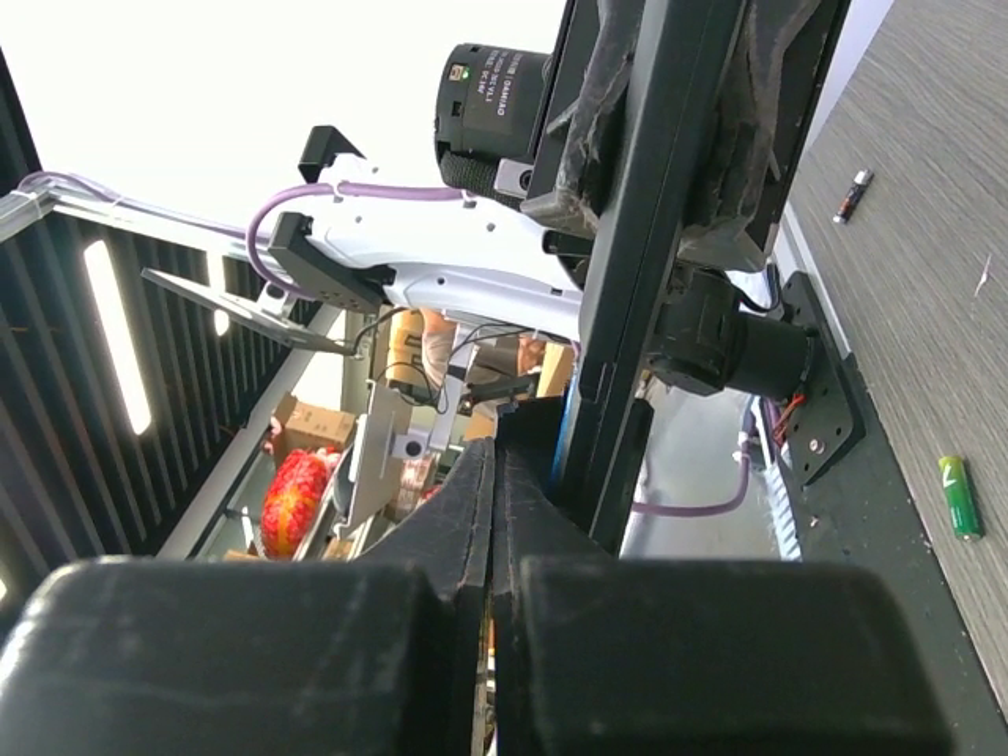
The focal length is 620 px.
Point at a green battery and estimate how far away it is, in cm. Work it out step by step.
Position in the image: (956, 495)
Opposite edges: (949, 455), (970, 537)
Size in the image = √((970 − 949)² + (537 − 455)²) = 85 px
True size ≈ 4.3 cm
Depth = focal length × true size / size in the image = 620 × 4.3 / 85 = 31.4 cm
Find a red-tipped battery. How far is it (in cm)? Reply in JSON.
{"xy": [851, 194], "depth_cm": 48.2}
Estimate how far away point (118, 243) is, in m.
3.092
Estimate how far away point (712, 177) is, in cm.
8.5
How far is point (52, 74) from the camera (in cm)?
72.9
